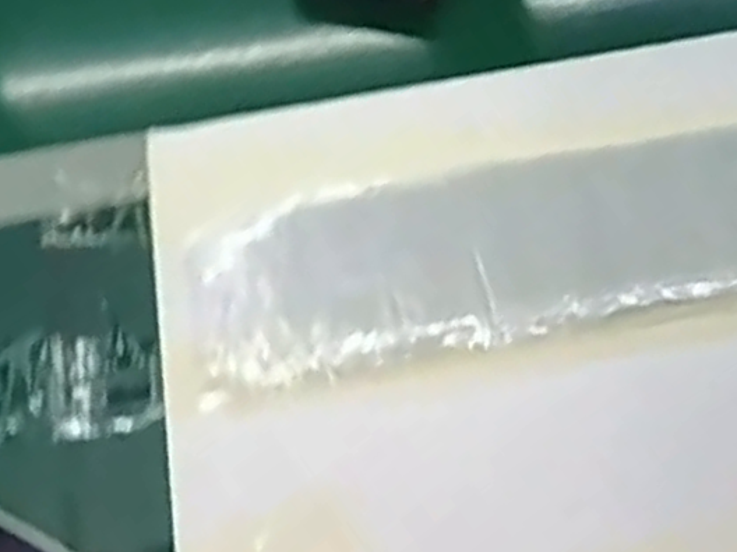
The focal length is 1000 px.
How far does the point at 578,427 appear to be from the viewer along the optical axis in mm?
502

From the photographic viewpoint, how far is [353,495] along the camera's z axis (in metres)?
0.486

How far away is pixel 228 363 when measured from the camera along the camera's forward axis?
0.497 metres

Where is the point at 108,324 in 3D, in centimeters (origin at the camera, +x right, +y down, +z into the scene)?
(-13.4, 2.4, 52.9)

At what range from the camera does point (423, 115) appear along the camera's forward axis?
0.572m

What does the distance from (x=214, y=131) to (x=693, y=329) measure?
0.283 metres

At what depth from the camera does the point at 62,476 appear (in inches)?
19.32

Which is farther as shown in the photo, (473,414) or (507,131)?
(507,131)

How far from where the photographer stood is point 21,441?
1.646 feet

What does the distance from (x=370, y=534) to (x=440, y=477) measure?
1.69 inches

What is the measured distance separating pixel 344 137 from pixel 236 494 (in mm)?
214

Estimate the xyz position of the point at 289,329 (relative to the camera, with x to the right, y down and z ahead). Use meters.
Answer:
(-0.038, 0.026, 0.501)

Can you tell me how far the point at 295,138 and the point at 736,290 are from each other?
25.6cm

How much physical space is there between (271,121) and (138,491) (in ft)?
0.708

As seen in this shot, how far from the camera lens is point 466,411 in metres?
0.497

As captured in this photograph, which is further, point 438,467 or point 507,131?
point 507,131

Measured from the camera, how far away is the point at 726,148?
19.59 inches

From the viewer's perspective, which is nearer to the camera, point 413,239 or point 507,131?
point 413,239

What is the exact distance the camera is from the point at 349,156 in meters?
0.579

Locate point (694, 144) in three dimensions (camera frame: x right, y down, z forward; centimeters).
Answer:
(16.6, -6.7, 49.6)

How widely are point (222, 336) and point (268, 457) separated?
65 millimetres
